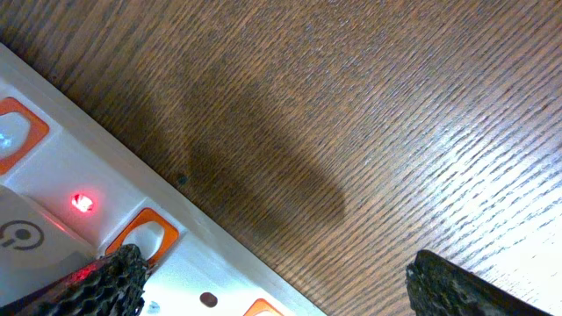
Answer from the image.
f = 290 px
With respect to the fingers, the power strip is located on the left.
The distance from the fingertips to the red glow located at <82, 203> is 3 inches.
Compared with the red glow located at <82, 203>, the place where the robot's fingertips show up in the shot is lower.
